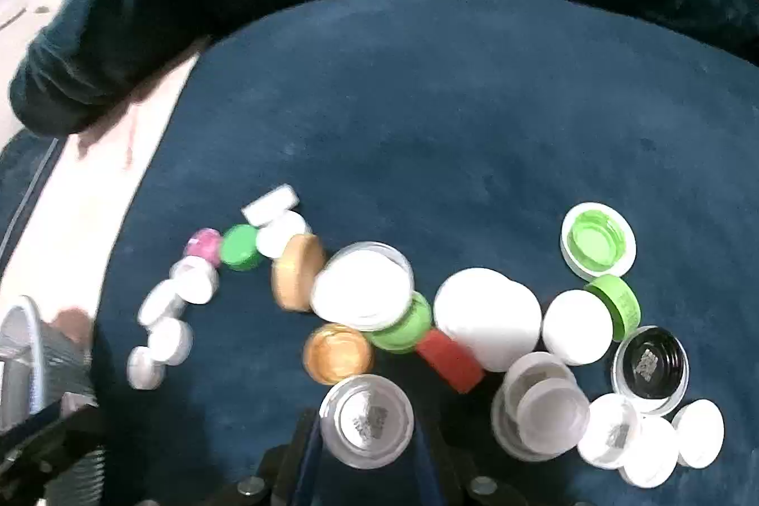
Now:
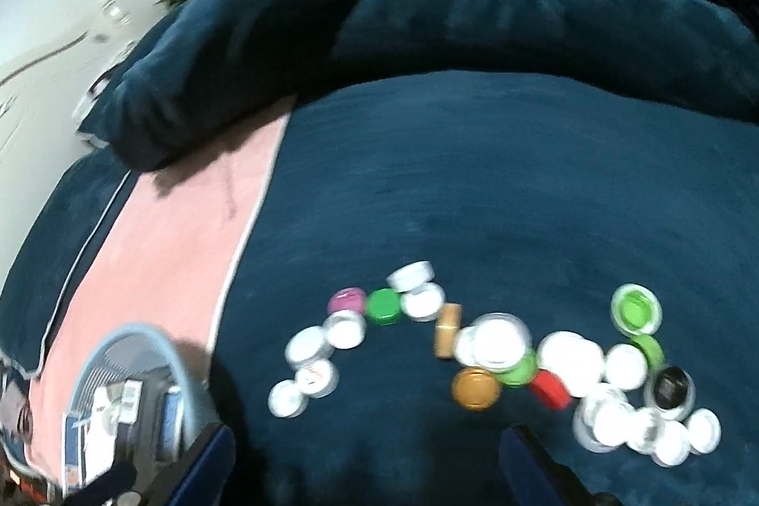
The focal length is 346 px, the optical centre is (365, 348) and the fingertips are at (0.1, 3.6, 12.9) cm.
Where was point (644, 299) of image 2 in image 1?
[610, 224]
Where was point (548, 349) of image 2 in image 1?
[444, 295]
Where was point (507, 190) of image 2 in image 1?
[412, 93]
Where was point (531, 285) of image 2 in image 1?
[432, 205]
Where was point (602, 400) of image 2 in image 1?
[533, 378]
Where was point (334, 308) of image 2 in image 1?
[188, 255]
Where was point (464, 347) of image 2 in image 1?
[318, 294]
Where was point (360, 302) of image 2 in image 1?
[214, 245]
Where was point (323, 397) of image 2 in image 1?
[178, 365]
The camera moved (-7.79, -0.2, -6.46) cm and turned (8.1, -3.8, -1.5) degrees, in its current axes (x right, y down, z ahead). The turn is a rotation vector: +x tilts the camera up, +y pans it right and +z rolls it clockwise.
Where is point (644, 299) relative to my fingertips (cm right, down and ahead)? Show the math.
Match in image 1: (610, 224)
Lens distortion: too large to triangulate
Depth: about 19.2 cm
Right of the camera: about 20.7 cm
Down from the camera: about -3.7 cm
From the fingertips = (right, down, depth) - fingertips = (20.7, -3.7, 19.2) - (0.1, 3.6, 12.9) = (20.6, -7.3, 6.3) cm
Would closing now pinch that exact spot? no
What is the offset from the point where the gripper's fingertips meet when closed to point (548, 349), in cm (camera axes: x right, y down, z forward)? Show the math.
Match in image 1: (444, 295)
Lens distortion: too large to triangulate
Depth: about 20.4 cm
Right of the camera: about 12.0 cm
Down from the camera: about 0.0 cm
From the fingertips = (right, down, depth) - fingertips = (12.0, 0.0, 20.4) - (0.1, 3.6, 12.9) = (11.9, -3.6, 7.5) cm
Would closing now pinch that exact spot? no
